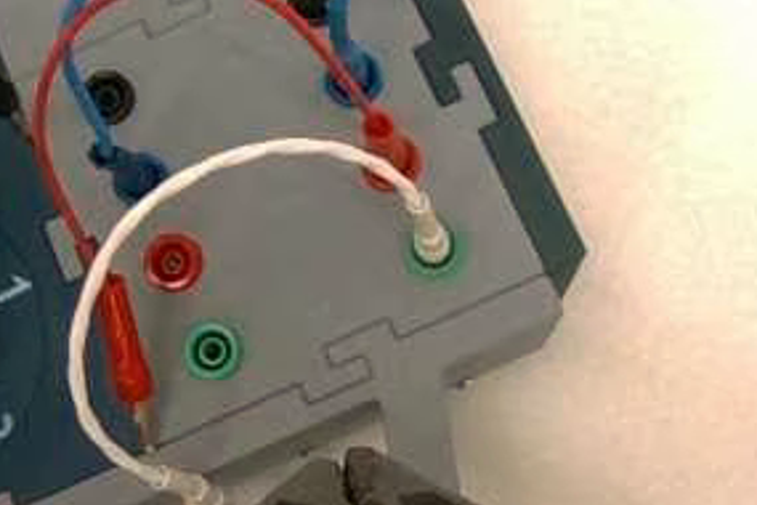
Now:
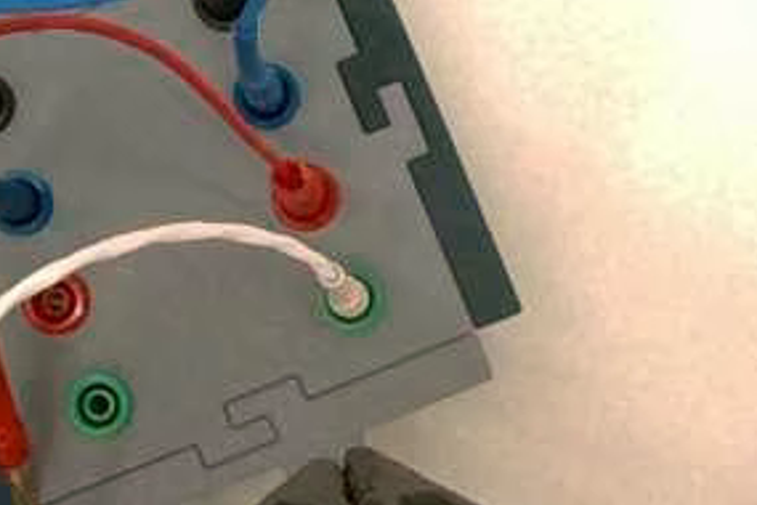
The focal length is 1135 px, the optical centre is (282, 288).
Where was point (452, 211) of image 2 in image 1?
[520, 169]
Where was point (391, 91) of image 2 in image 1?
[462, 70]
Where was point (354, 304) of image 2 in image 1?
[438, 247]
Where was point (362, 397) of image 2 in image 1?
[447, 335]
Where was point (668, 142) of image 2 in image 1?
[714, 140]
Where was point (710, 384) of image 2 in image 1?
out of view
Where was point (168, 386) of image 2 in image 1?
[273, 333]
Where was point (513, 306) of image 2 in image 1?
[580, 249]
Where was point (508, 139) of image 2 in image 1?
[567, 144]
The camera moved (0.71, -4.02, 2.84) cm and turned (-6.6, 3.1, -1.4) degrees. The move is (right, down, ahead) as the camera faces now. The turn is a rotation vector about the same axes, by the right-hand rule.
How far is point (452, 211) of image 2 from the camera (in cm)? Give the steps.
Same point in image 1: (520, 169)
Lens distortion: small
Without the rotation = (520, 169) rotated by (6.6, -3.1, 1.4) degrees = (465, 42)
Disparity in y = 42 - 211 = -169 px
Pixels from centre = 42 - 288 = -246 px
Depth = (focal length · move down - pixels from centre · move ahead) / disparity = (1135 · (-4.02) - (-246) · 2.84) / (-169) = (-4562.7 - (-698.64)) / (-169) = -3864.06 / (-169) = 22.9 cm
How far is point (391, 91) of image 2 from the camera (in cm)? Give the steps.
Same point in image 1: (462, 70)
Lens distortion: small
Without the rotation = (462, 70) rotated by (6.6, -3.1, 1.4) degrees = (411, -63)
Disparity in y = -63 - 91 = -154 px
Pixels from centre = -63 - 288 = -351 px
Depth = (focal length · move down - pixels from centre · move ahead) / disparity = (1135 · (-4.02) - (-351) · 2.84) / (-154) = (-4562.7 - (-996.84)) / (-154) = -3565.86 / (-154) = 23.2 cm
